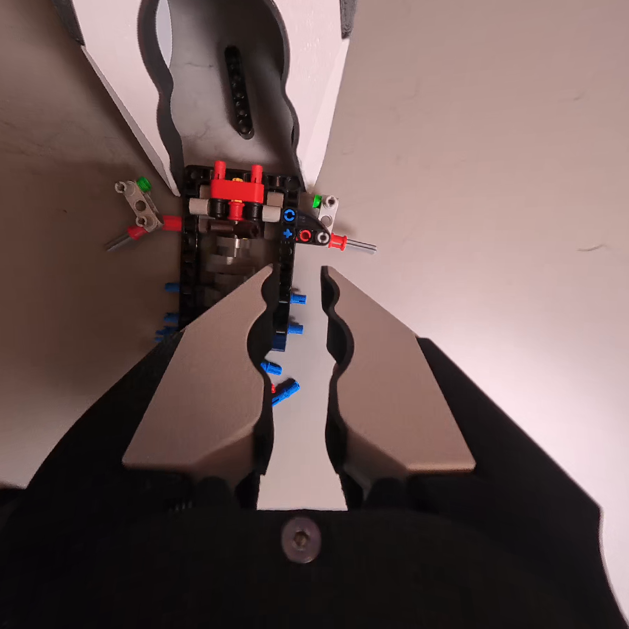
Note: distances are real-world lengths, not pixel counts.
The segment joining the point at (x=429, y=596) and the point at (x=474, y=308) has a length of 6 inches.
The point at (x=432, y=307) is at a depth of 7 inches.
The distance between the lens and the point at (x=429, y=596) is 2 inches.
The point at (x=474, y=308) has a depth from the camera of 7 inches.
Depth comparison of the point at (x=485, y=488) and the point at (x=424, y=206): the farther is the point at (x=424, y=206).
